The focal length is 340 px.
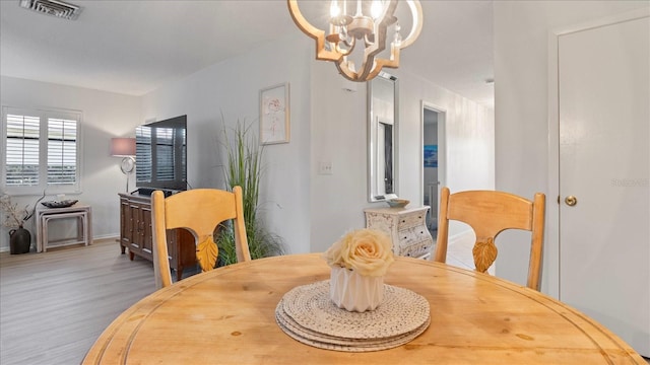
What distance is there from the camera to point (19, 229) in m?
4.34

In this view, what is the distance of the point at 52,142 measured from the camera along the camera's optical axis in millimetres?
4801

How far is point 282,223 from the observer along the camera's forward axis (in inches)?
120

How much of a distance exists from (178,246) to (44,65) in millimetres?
2793

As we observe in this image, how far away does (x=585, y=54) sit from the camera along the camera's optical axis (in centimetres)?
198

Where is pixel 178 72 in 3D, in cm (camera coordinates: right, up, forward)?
(-181, 136, 416)

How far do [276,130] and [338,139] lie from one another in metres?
0.57

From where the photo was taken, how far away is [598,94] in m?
1.95

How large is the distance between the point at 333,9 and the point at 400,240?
2.33 m

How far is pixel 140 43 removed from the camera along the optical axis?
321 centimetres

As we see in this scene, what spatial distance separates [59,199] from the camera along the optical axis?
4.75 m

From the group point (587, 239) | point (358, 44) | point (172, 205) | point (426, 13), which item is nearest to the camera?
point (172, 205)

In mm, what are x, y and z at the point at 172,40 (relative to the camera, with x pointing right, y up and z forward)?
(-1411, 1318, 3115)

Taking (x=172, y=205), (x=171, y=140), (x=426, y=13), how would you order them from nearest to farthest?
(x=172, y=205), (x=426, y=13), (x=171, y=140)

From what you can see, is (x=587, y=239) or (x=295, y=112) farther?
(x=295, y=112)

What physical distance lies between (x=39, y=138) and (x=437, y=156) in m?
5.63

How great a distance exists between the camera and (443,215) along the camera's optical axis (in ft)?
4.73

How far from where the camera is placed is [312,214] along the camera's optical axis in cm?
282

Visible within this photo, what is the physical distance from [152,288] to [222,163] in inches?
55.4

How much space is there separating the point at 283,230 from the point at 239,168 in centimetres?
70

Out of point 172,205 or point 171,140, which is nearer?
point 172,205

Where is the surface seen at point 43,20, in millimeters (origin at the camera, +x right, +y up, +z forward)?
(-2296, 1319, 2748)

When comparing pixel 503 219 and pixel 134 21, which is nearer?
pixel 503 219
